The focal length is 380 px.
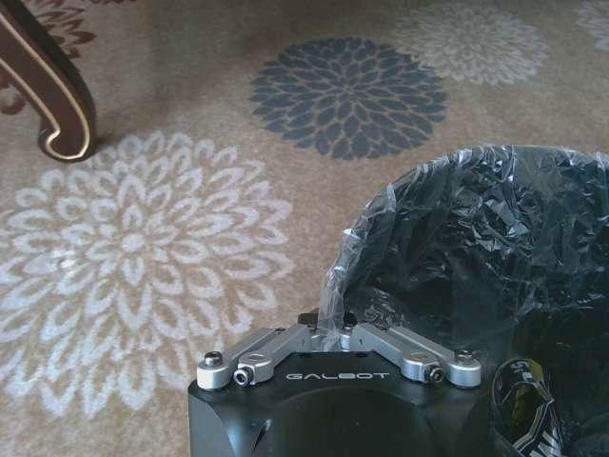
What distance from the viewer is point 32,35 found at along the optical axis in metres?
0.461

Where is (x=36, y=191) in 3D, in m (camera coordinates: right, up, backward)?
(-0.414, 0.065, -0.570)

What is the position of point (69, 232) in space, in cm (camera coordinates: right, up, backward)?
(-33.7, 0.2, -53.1)

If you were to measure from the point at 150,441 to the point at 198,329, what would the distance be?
0.124 metres

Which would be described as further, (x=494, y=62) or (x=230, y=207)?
(x=494, y=62)

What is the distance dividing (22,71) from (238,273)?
0.383 metres

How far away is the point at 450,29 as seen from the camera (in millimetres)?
847

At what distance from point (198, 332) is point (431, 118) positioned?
1.753 feet

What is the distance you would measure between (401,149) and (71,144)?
1.739ft

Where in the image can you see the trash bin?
(495, 268)

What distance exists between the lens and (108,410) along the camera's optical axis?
1.326 feet

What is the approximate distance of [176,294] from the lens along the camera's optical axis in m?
0.481

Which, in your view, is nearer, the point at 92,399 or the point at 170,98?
the point at 92,399

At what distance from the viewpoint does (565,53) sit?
0.798 meters

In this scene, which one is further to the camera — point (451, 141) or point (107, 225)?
point (451, 141)

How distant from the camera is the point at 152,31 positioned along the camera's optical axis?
0.826 meters

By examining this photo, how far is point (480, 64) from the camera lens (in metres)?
0.772

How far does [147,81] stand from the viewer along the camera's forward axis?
726 millimetres
